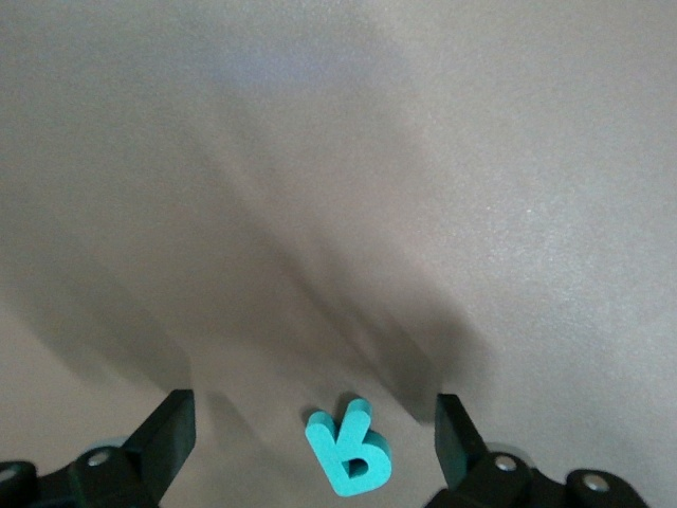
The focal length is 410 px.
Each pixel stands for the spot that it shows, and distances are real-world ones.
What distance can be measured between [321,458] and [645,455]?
0.117 m

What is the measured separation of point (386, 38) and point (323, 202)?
53mm

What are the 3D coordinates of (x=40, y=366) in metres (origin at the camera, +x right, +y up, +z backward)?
(-0.121, -0.043, -0.163)

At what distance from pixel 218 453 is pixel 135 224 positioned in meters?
0.096

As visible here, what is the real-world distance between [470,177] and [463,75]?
30 mm

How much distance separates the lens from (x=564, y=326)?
13.8 cm

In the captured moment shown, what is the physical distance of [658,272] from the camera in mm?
131

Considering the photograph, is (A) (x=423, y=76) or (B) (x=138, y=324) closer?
(A) (x=423, y=76)

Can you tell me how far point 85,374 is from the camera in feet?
0.529

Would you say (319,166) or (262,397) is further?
(262,397)

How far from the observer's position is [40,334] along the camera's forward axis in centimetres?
15.9

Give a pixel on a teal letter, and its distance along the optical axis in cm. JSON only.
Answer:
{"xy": [349, 453], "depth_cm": 15.0}

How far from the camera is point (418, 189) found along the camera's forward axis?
0.132 m

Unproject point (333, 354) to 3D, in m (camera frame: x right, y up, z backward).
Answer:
(-0.003, -0.035, -0.149)

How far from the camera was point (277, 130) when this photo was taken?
5.18 inches

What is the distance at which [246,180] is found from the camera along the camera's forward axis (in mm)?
136

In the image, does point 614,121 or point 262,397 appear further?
point 262,397

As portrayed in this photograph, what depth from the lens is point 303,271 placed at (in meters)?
0.142
